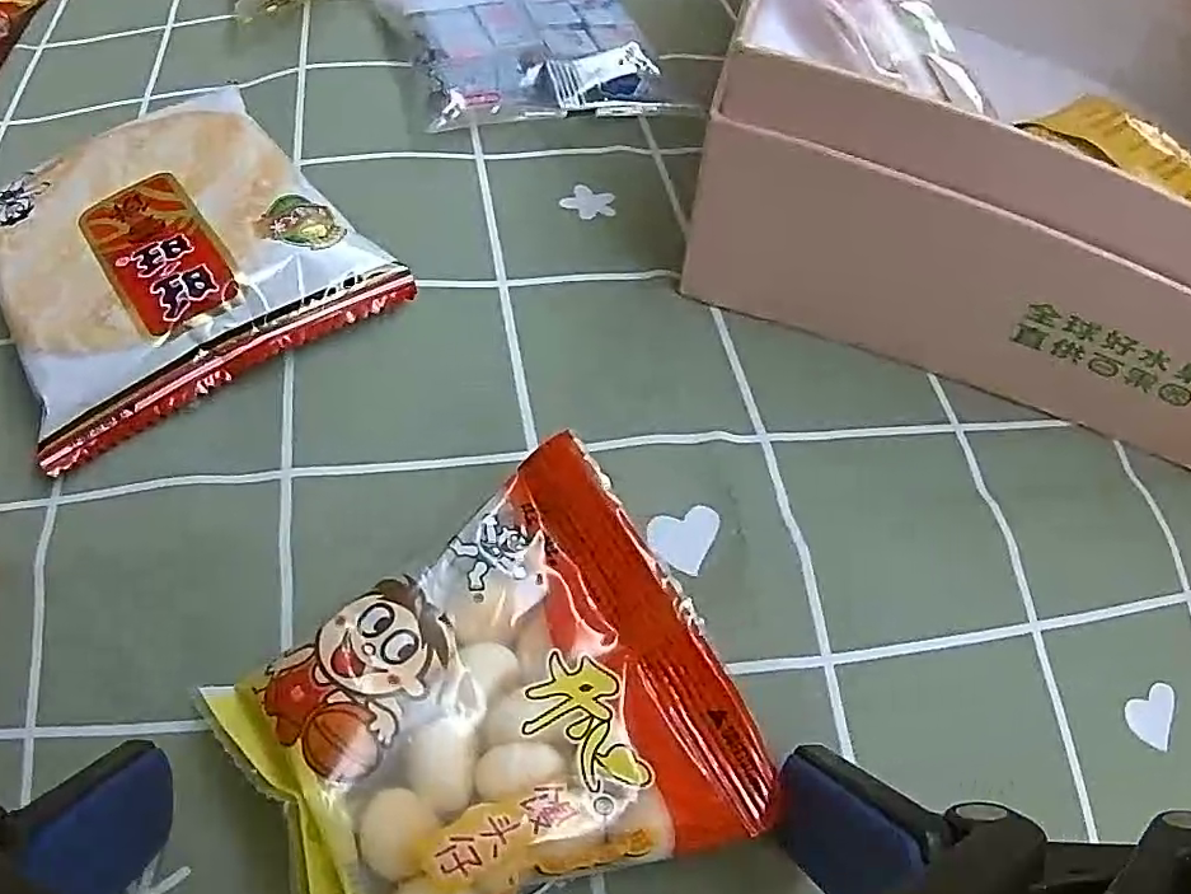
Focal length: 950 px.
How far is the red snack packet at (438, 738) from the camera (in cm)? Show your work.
Real span ≈ 6.7 cm
Edges: (294, 807), (695, 617)
Span in pixels = √((695 − 294)² + (807 − 617)²) = 444 px
Depth = focal length × real span ÷ span in pixels = 950 × 6.7 ÷ 444 = 14.3 cm
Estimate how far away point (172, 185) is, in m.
0.206
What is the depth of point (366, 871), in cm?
13.0
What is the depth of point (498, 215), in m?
0.224
